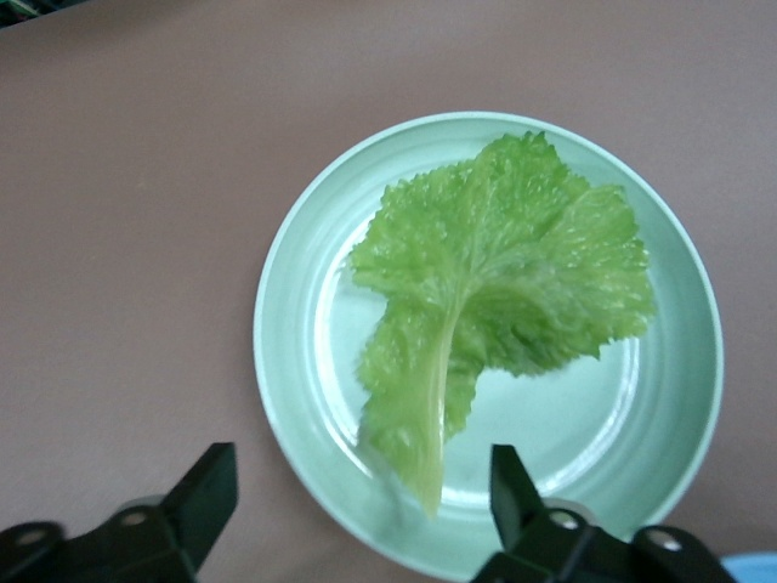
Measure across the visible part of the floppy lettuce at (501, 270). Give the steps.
True span ≈ 13.8 cm
Opposite edges: (366, 389), (599, 186)
Apparent span = √((599 − 366)² + (389 − 186)²) = 309 px
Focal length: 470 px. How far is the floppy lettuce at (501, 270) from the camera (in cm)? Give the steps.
Depth = focal length × true span ÷ apparent span = 470 × 13.8 ÷ 309 = 21.0 cm
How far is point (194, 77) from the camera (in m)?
0.241
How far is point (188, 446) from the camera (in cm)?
20.2
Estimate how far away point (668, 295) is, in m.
0.216
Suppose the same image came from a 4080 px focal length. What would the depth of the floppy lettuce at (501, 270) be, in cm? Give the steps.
Depth = focal length × true span ÷ apparent span = 4080 × 13.8 ÷ 309 = 182.2 cm
